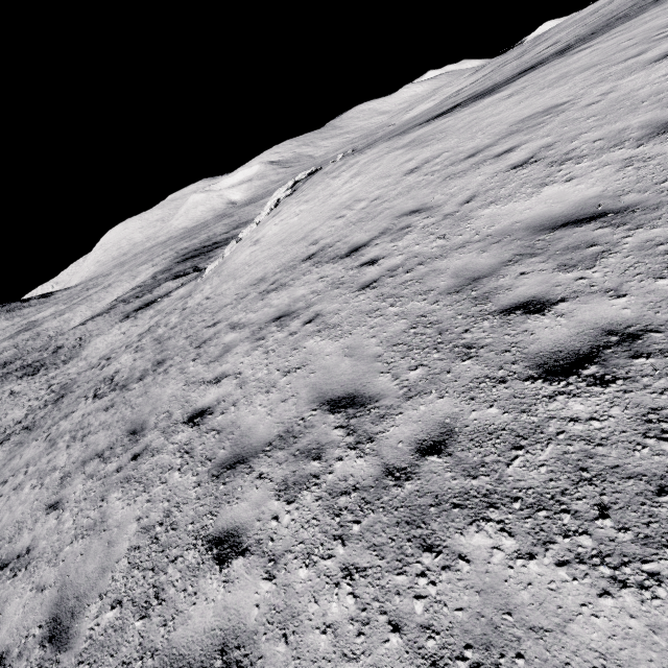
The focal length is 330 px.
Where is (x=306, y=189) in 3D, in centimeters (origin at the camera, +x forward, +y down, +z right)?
(1712, -741, -142)

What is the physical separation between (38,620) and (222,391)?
3.68m

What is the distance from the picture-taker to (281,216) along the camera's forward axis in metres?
16.9

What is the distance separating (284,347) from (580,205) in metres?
5.28

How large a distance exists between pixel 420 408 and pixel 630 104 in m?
7.69

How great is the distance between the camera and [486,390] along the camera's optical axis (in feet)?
10.4

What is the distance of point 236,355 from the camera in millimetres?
7523

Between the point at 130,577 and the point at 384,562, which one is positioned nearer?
the point at 384,562

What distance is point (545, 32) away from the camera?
81.5ft

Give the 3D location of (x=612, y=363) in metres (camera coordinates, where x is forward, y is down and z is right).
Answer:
(2.74, 0.24, 2.28)

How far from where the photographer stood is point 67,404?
54.1 ft

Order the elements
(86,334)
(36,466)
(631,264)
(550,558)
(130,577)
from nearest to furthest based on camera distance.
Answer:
(550,558)
(631,264)
(130,577)
(36,466)
(86,334)

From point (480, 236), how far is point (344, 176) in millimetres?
10254

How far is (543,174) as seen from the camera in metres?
6.14

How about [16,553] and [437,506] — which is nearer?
[437,506]

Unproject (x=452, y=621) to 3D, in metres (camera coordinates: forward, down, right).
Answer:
(1.98, 1.71, 0.70)

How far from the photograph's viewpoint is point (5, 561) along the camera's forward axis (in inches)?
238

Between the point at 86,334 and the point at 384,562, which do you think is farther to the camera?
the point at 86,334

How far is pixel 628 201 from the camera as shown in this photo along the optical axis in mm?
4387

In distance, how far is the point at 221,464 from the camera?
455cm

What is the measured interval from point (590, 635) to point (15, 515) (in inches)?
429

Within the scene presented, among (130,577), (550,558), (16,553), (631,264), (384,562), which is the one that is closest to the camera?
(550,558)

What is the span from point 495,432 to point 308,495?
186cm
